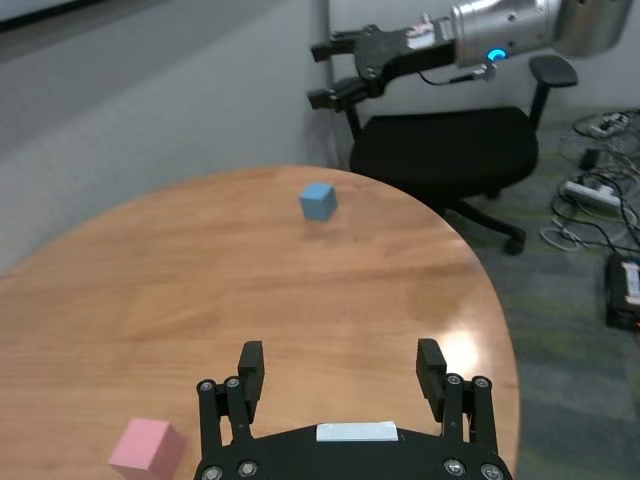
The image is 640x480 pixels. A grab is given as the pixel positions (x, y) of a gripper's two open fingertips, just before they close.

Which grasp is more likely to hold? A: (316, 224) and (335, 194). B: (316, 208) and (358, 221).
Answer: A

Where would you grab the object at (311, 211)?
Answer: [[298, 227], [337, 190]]

